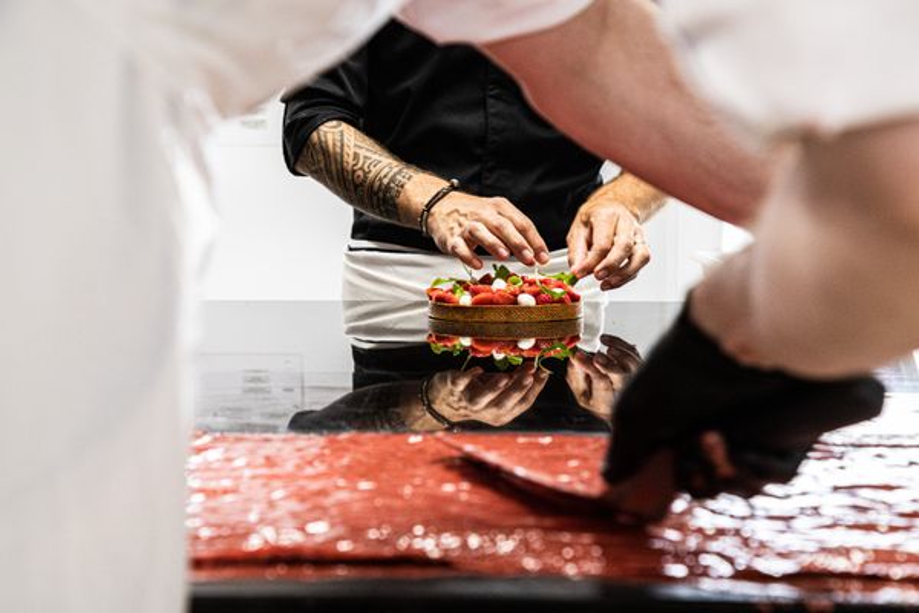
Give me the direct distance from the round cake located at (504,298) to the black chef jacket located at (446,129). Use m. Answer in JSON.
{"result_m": 0.5}

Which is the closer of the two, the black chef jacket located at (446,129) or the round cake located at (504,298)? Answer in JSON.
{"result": "round cake"}

